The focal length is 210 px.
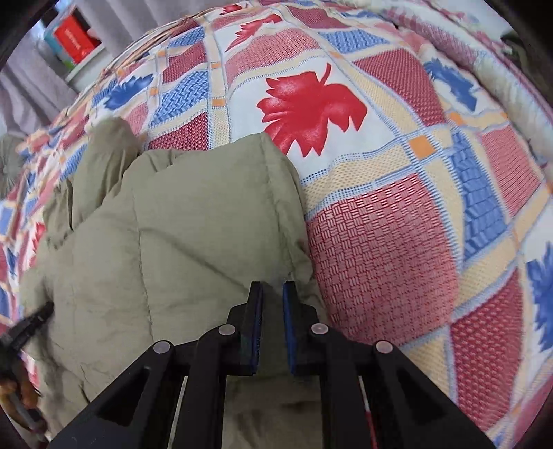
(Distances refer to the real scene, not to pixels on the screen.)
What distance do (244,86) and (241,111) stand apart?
0.043 m

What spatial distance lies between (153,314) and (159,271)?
29 millimetres

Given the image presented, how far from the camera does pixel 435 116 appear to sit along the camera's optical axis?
0.122 m

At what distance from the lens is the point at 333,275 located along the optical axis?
0.119m

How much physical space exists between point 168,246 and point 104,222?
0.312ft

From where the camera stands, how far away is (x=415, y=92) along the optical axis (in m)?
0.135

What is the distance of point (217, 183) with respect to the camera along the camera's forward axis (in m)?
0.125

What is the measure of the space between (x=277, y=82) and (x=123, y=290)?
0.807ft

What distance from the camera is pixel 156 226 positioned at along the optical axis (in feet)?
0.430

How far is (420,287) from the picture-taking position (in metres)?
0.095

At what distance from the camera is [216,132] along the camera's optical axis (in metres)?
0.205

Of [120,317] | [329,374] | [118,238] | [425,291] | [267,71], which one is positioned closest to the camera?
[329,374]

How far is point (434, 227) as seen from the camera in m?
0.101

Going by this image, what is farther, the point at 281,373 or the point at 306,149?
the point at 306,149

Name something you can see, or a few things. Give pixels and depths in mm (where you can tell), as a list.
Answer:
- bare bedspread [397,213]: 113 mm
- red box [74,38]

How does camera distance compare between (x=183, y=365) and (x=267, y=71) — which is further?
(x=267, y=71)

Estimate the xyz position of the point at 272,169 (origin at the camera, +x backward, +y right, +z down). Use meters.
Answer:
(-0.129, 0.001, -0.042)

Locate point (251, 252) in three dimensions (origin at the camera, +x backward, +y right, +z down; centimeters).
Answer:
(-11.3, -1.1, 0.9)
